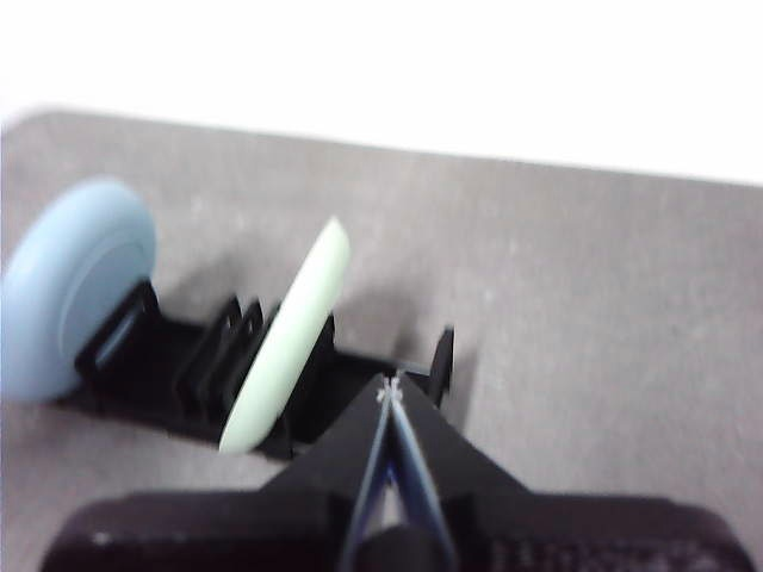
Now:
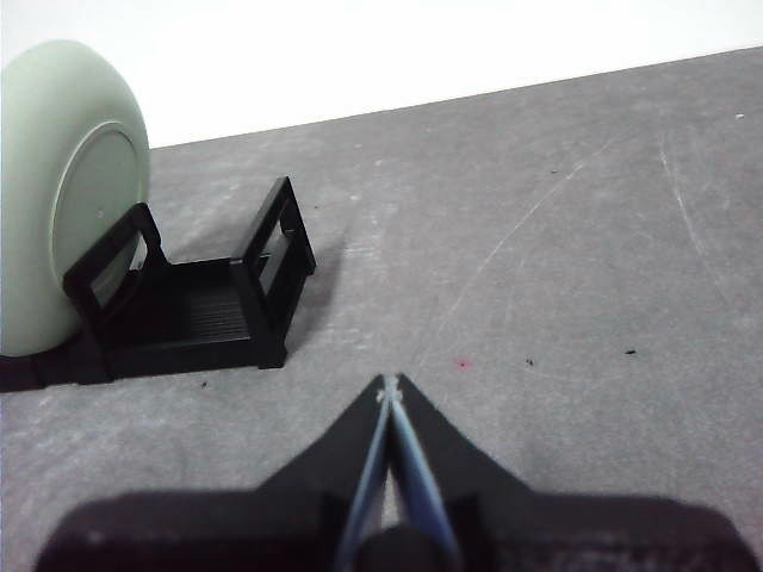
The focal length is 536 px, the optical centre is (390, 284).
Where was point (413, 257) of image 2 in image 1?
[535, 403]
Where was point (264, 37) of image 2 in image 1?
[430, 70]
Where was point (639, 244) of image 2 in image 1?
[730, 463]
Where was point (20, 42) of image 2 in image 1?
[198, 15]
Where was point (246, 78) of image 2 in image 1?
[401, 100]
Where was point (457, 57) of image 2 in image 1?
[611, 132]
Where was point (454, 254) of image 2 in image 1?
[572, 412]
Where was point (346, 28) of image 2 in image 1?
[512, 81]
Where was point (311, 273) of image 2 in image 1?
[447, 388]
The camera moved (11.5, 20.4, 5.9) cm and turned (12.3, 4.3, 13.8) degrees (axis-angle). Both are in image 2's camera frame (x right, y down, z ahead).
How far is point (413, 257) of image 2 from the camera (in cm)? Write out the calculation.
In image 1: (535, 403)
Lens distortion: small
With the camera's turn undone = (535, 403) rotated by (-12.3, -4.3, -13.8) degrees = (540, 491)
Disparity in y = 491 - 257 = 234 px
Pixels from centre = 491 - 284 = 207 px
Depth = (focal length × move down - pixels from centre × move ahead) / disparity = (536 × 20.4 - 207 × 5.9) / 234 = (10934.4 - 1221.3) / 234 = 9713.1 / 234 = 41.5 cm
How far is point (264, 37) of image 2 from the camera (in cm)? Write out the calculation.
In image 1: (430, 70)
Lens distortion: small
With the camera's turn undone = (430, 70) rotated by (-12.3, -4.3, -13.8) degrees = (353, 195)
Disparity in y = 195 - 37 = 158 px
Pixels from centre = 195 - 284 = -89 px
Depth = (focal length × move down - pixels from centre × move ahead) / disparity = (536 × 20.4 - (-89) × 5.9) / 158 = (10934.4 - (-525.1)) / 158 = 11459.5 / 158 = 72.5 cm
